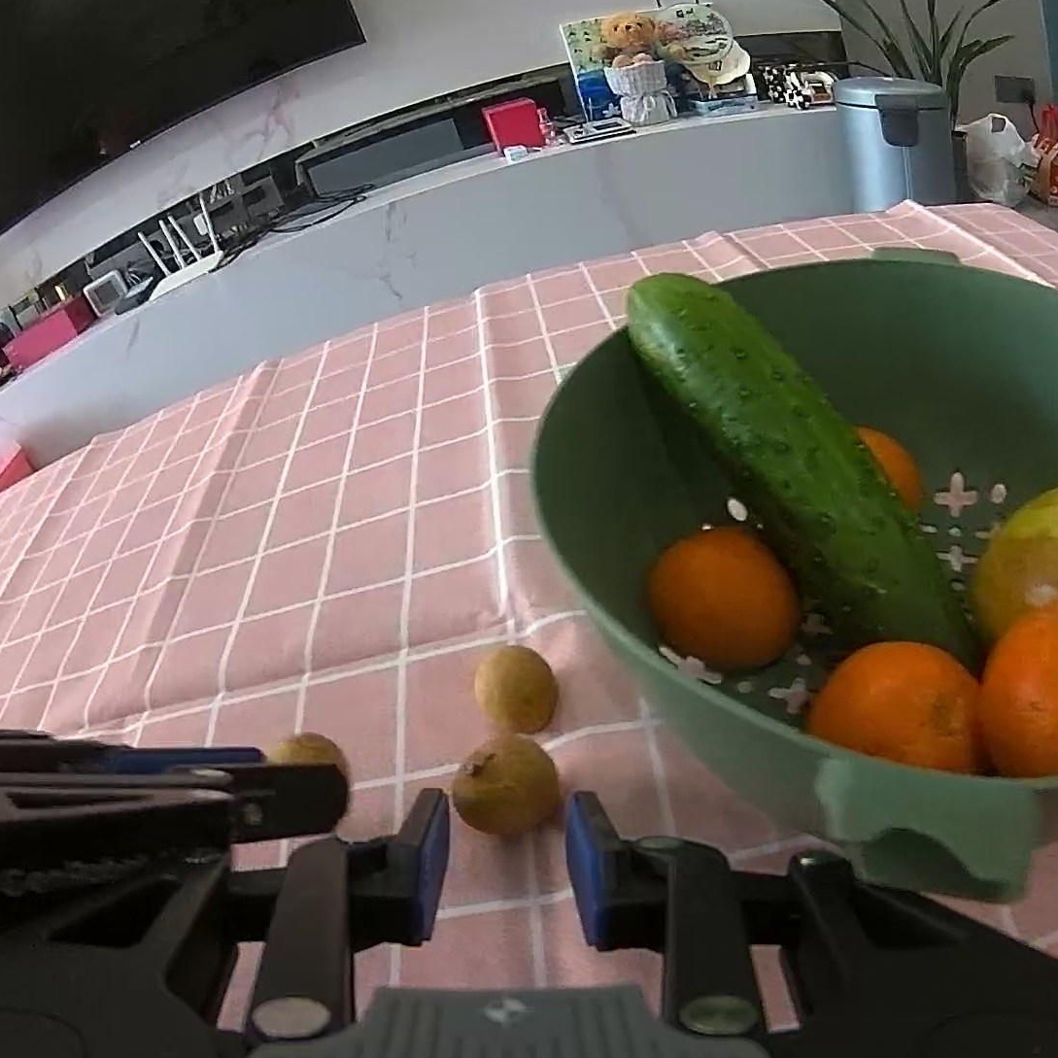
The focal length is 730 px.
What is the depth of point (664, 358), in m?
0.18
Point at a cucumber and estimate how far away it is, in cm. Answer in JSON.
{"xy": [829, 512], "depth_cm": 16.4}
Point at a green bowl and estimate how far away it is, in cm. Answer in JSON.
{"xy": [1012, 390], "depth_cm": 19.1}
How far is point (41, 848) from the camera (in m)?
0.09
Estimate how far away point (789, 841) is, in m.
0.17
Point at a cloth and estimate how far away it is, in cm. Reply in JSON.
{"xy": [311, 543], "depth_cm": 32.0}
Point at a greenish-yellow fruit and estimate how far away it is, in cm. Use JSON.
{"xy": [505, 788], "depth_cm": 18.0}
